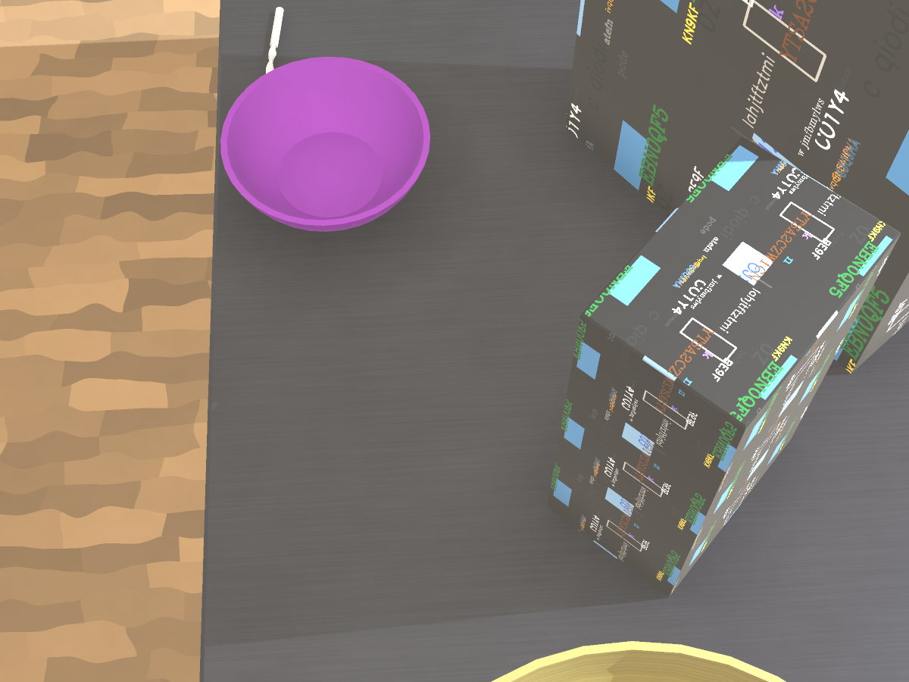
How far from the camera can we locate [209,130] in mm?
1594

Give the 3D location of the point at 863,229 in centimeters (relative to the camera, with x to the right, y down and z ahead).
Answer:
(13.4, -3.6, 44.2)

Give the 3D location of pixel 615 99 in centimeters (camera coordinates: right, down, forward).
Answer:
(7.3, -11.0, 61.4)

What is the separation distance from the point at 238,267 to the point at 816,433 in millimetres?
271

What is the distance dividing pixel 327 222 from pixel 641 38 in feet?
0.518

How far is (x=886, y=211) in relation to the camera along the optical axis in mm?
514

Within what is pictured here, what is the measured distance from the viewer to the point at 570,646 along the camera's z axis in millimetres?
542

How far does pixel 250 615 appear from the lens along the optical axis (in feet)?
1.797

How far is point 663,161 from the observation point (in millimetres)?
615

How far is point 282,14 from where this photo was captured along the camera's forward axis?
69.7cm

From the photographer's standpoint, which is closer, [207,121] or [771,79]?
[771,79]

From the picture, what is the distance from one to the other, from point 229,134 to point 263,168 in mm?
26

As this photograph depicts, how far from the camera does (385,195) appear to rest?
0.636m

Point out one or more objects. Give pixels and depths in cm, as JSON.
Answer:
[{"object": "box", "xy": [708, 358], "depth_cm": 41.9}]

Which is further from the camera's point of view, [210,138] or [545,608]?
[210,138]

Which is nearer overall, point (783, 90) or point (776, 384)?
point (776, 384)

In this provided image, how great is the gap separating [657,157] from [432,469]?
0.176 metres

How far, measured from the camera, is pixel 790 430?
555 mm
